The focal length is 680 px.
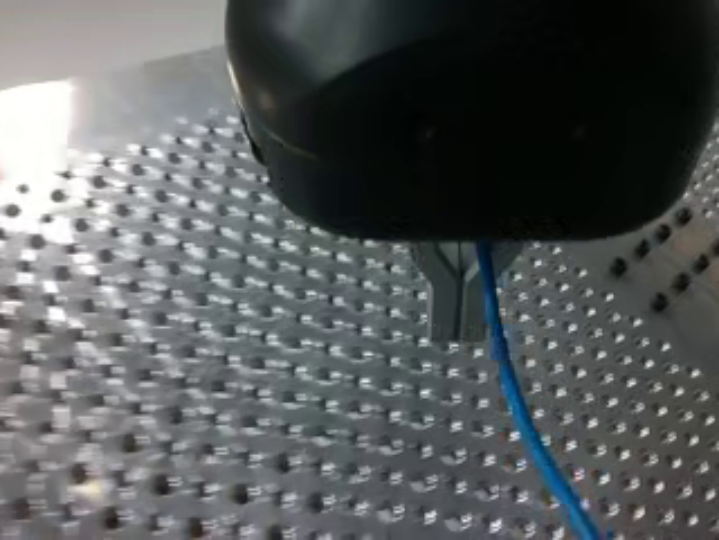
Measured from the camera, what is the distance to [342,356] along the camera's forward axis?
30.5cm

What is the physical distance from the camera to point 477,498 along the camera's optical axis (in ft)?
0.910

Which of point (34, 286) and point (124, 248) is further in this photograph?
point (124, 248)

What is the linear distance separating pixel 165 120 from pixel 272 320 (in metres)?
0.135

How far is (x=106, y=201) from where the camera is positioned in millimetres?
326

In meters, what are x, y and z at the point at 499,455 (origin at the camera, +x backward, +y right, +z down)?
(-0.292, 0.061, 0.081)

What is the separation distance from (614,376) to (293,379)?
0.543 ft

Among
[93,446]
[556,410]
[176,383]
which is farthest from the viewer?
[556,410]

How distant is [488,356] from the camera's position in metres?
0.327

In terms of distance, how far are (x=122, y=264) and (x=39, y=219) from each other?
41 mm

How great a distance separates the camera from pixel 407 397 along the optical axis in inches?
11.80

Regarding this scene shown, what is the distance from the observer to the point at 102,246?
0.309 metres

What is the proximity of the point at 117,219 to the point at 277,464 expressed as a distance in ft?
0.449

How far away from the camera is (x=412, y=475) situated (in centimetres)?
27.6

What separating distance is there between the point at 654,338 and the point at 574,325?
5.0cm

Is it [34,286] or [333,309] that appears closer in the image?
[34,286]

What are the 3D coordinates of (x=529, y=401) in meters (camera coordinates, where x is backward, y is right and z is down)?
(-0.315, 0.080, 0.062)

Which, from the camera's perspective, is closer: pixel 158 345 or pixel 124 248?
pixel 158 345

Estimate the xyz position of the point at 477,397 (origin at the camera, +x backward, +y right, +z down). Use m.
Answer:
(-0.310, 0.054, 0.058)

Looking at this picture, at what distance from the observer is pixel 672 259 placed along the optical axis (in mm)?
414

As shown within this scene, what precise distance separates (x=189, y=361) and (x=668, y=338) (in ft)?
0.835

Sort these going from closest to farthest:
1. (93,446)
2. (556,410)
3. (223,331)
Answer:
1. (93,446)
2. (223,331)
3. (556,410)

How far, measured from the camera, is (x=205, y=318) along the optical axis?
0.981 ft
